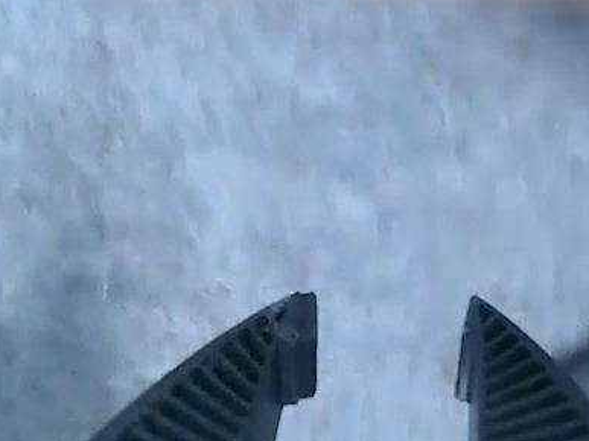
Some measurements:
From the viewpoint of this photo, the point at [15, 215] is 25.1 centimeters away.
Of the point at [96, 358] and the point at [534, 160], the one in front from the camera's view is the point at [534, 160].
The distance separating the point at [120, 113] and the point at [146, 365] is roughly 9.1 centimeters.
